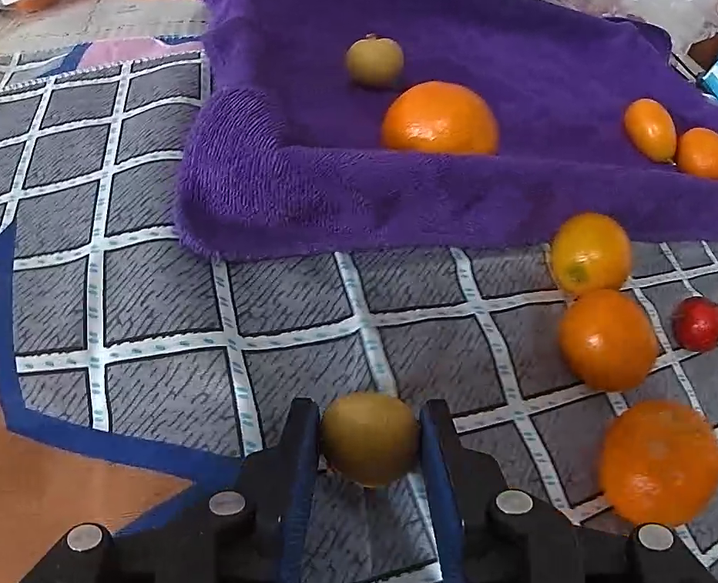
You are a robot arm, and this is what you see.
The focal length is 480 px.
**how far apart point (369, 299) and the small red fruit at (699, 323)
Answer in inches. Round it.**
around 5 inches

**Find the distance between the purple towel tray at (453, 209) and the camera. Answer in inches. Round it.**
around 6 inches

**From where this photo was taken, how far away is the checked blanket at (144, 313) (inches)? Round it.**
around 5 inches

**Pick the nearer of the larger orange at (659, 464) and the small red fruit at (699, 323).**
the larger orange

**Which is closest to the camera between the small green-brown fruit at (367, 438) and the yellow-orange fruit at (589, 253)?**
the small green-brown fruit

